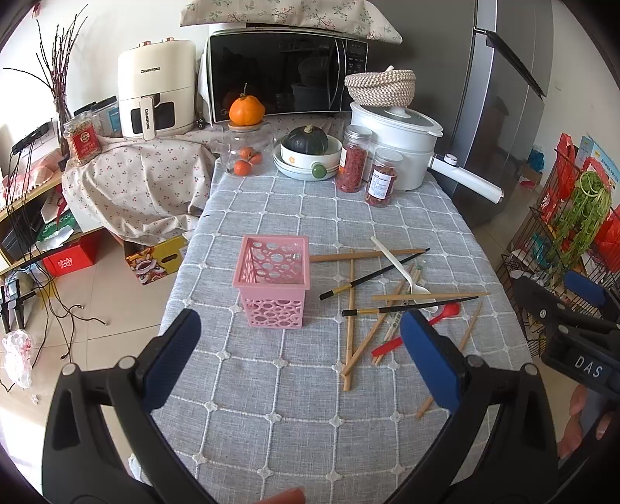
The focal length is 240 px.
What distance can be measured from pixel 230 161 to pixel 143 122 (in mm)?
257

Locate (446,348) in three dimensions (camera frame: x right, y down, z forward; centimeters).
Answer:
(5.5, 3.9, 7.1)

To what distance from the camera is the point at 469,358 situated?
0.064 m

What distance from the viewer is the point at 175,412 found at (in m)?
0.198

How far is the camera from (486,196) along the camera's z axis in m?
0.433

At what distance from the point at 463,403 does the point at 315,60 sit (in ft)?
2.327

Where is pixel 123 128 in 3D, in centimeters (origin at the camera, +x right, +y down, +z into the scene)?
(-50.9, -33.4, 48.6)

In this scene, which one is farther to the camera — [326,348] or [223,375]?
[326,348]

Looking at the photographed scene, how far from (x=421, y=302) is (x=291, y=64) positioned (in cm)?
62.0

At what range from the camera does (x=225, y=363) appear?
0.256m

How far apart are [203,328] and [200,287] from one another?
7.0 centimetres

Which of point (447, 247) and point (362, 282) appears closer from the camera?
point (362, 282)

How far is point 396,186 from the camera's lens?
52.1 cm

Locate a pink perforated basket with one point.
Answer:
(273, 281)

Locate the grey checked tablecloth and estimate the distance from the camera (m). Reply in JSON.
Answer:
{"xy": [295, 403], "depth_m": 0.226}

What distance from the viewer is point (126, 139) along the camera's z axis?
0.491 metres

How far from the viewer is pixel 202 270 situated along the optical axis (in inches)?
13.99

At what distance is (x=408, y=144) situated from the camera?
17.32 inches

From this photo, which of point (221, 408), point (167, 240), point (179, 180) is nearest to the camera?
point (221, 408)
